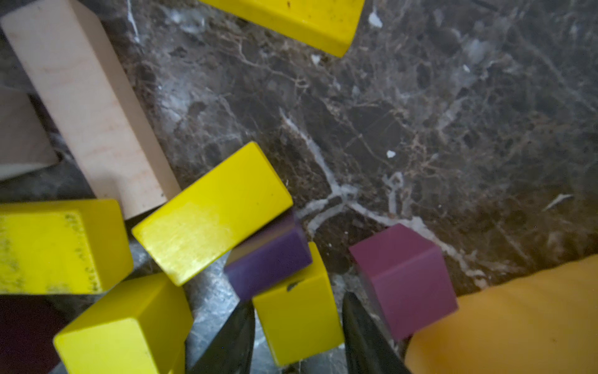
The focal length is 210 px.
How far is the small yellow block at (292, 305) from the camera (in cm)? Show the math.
Actual span ≈ 2.8 cm
Edge pixels: (259, 318), (332, 291)
Span in pixels = √((332 - 259)² + (318 - 291)²) = 78 px
Distance = focal length · actual span / span in pixels = 210 · 2.8 / 78 = 7.5 cm
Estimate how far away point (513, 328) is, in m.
0.09
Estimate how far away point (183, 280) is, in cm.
8.8
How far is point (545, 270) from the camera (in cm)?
11.4
